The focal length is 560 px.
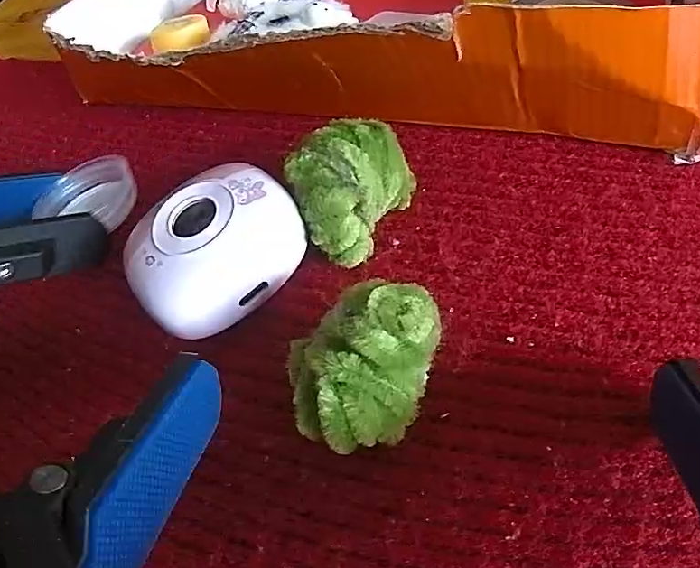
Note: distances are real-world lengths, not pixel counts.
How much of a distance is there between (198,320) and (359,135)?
2.74 inches

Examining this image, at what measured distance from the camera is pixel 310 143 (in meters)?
0.158

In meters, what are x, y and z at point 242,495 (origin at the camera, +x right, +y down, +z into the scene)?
(-0.027, 0.051, 0.126)

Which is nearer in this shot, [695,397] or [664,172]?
[695,397]

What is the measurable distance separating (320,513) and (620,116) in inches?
5.55

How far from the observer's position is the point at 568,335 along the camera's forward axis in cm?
13.1

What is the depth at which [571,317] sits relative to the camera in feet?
0.439

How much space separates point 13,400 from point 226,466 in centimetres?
8.4

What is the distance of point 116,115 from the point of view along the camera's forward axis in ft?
0.792

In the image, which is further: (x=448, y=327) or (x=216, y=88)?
(x=216, y=88)

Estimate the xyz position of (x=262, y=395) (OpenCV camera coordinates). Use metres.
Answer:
(-0.023, 0.029, 0.140)

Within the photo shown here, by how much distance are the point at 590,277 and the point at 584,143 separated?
0.056 meters

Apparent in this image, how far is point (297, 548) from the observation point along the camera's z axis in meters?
0.116

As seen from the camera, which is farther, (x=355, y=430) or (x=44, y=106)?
(x=44, y=106)

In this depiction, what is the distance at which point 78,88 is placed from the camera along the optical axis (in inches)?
9.66

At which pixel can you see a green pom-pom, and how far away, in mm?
(368, 367), 119 mm

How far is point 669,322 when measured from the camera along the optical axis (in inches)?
4.93

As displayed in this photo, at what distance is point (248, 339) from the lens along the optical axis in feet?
0.497
